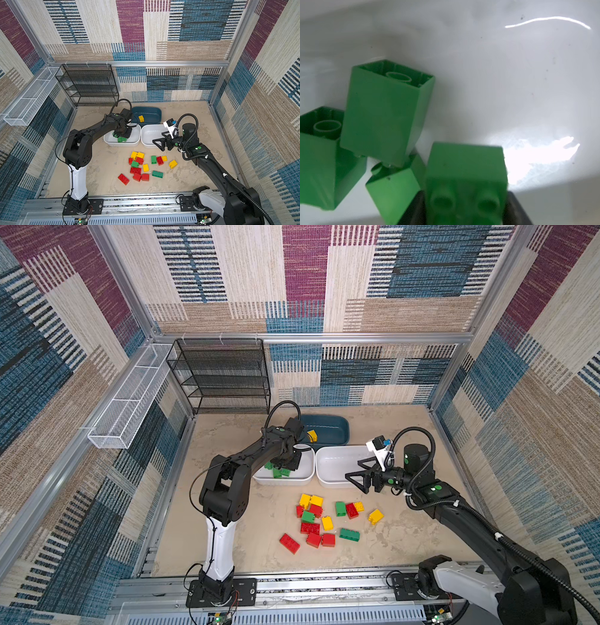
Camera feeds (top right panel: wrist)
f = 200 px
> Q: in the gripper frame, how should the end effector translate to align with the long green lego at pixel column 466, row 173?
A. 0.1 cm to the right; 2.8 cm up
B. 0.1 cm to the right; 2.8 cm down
A
